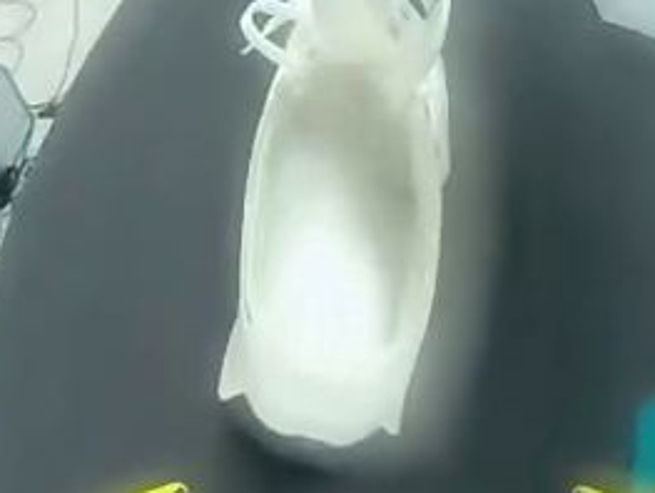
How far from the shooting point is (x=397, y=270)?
20.2 centimetres

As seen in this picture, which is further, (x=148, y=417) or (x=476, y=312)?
(x=476, y=312)

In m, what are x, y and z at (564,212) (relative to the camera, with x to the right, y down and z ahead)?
(0.152, -0.025, 0.317)

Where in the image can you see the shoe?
(342, 225)

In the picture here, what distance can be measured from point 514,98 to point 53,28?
1.50 m

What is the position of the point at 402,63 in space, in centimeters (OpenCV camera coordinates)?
(2.9, -7.6, 20.7)

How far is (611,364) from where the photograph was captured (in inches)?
10.92

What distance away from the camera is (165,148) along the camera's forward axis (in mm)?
313

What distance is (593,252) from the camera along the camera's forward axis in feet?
1.01

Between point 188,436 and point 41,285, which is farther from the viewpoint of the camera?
point 41,285

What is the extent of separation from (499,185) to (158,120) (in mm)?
221

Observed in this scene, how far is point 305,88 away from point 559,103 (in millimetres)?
233

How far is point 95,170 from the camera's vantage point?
0.30 meters

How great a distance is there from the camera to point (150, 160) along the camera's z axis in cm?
30.9

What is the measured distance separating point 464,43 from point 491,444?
0.29 m

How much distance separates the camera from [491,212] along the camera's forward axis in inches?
12.27

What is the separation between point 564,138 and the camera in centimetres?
34.3

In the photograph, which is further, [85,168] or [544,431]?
[85,168]
